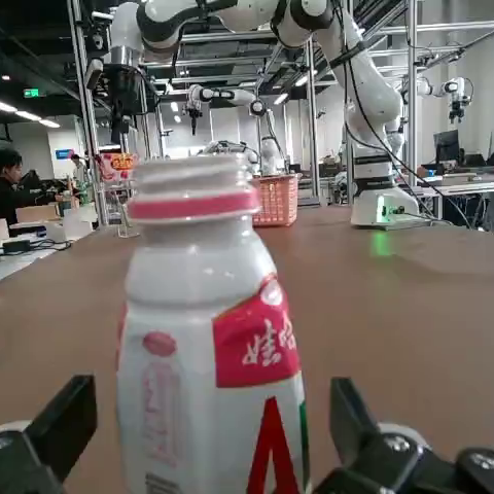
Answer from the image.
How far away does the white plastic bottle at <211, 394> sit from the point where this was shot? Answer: About 11.8 cm
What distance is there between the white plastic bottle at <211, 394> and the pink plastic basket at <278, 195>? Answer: About 127.0 cm
